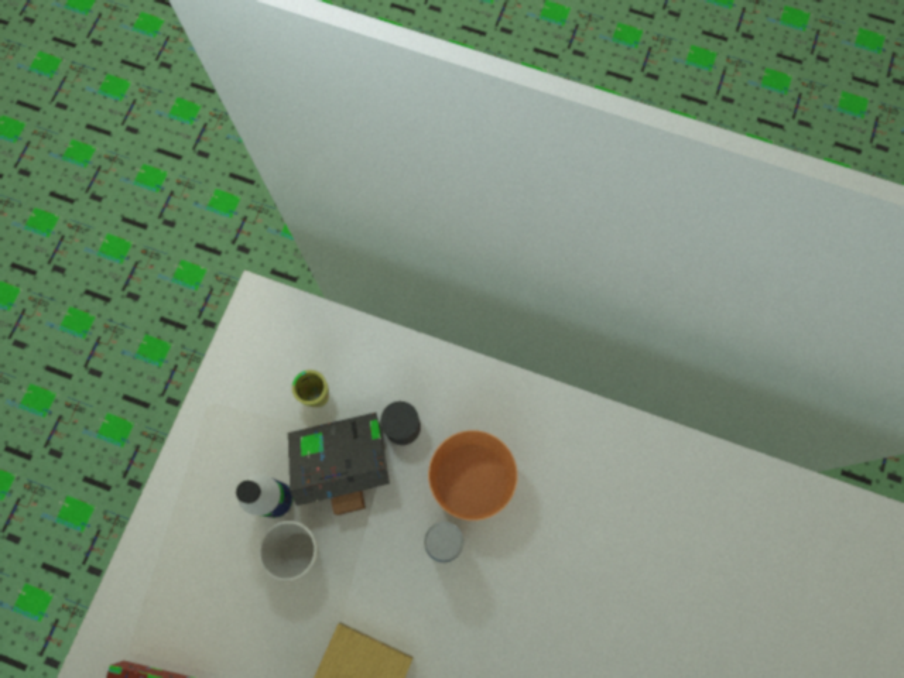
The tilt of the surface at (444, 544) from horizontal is 0 degrees.
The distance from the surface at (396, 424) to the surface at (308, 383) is 15.7 cm.
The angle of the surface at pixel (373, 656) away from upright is 90 degrees.
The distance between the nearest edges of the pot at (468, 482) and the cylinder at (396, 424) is 4.2 cm.
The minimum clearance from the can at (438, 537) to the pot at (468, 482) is 1.1 cm.
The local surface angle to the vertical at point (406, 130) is 0 degrees.
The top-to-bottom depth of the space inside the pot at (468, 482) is 8.7 cm.
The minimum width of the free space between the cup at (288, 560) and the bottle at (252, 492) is 1.6 cm.
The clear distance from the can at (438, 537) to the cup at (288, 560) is 14.9 cm.
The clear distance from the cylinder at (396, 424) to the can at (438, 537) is 13.0 cm.
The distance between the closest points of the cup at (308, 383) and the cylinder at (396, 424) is 8.6 cm.
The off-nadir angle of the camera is 15 degrees.
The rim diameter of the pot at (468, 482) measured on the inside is 12.2 cm.
